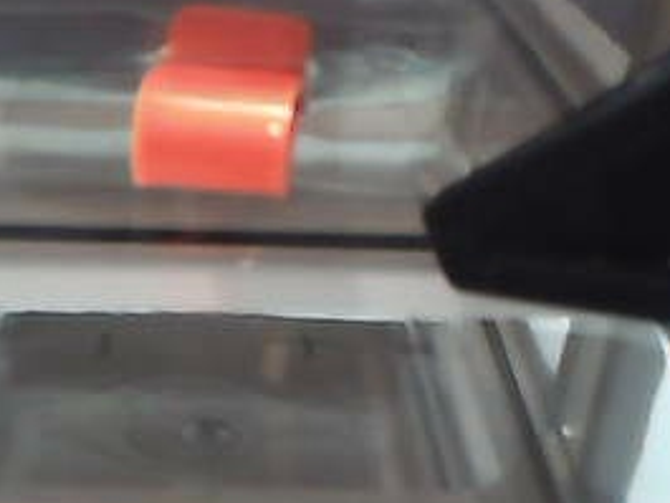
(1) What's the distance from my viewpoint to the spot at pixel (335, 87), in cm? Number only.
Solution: 13.2
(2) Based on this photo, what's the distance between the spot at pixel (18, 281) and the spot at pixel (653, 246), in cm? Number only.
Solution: 7.2
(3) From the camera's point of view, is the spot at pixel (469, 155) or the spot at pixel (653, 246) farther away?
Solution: spot at pixel (469, 155)
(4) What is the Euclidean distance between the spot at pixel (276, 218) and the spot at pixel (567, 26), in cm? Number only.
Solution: 4.0
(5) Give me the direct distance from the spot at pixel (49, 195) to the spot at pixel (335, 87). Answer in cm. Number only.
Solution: 3.5
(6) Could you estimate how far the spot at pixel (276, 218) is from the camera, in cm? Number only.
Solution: 13.7
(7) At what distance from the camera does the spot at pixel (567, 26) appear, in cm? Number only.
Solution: 13.4
